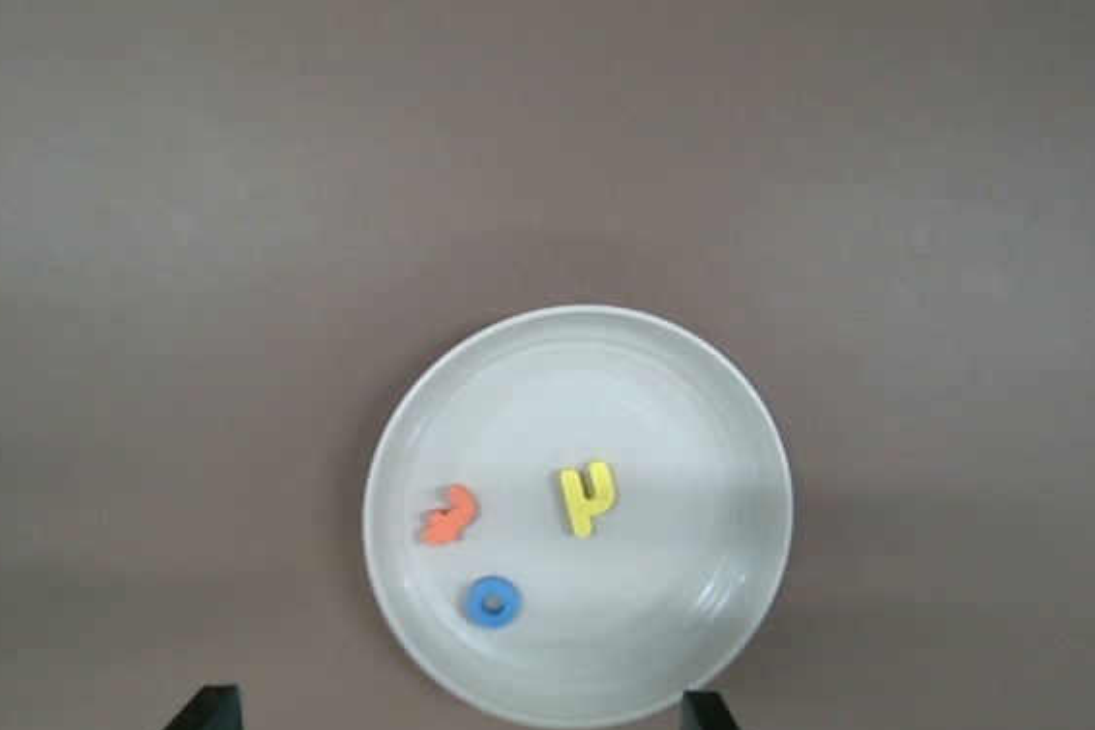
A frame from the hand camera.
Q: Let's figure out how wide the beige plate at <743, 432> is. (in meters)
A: 0.198
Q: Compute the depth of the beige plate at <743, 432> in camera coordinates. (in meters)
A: 0.350
